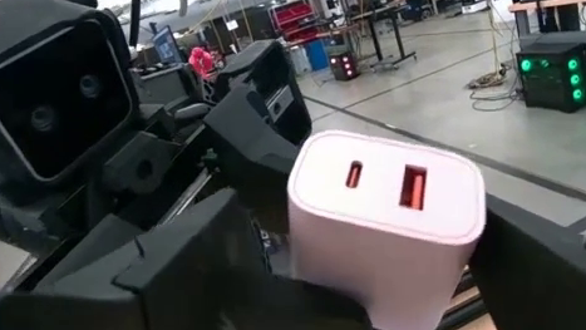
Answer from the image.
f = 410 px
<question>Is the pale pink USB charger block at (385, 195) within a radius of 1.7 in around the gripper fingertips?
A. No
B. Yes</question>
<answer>B</answer>
